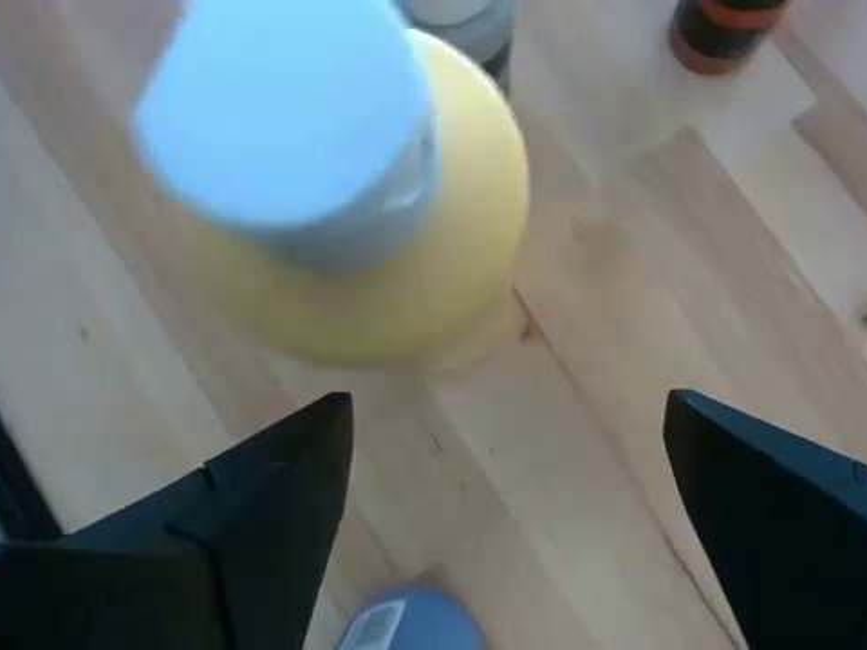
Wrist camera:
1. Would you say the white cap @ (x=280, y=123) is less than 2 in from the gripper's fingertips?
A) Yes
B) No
B)
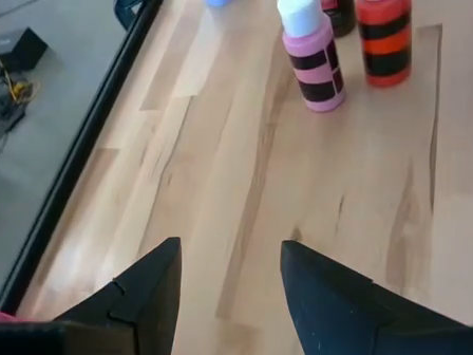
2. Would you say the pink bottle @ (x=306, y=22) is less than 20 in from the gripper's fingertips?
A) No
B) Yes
B)
